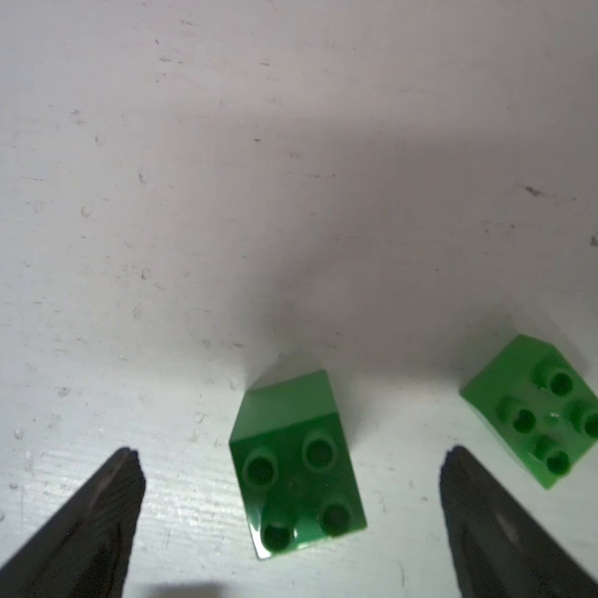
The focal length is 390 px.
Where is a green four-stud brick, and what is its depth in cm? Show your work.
Position in the image: (299, 480)
Edges: (236, 479), (348, 450)
Apparent size = sqrt((348 - 236)^2 + (479 - 450)^2) = 116 px
Real size ≈ 3.2 cm
Distance from the camera = focal length * real size / apparent size = 390 * 3.2 / 116 = 10.8 cm
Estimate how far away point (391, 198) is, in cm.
14.8
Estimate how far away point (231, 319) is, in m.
0.146
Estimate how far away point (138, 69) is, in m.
0.148
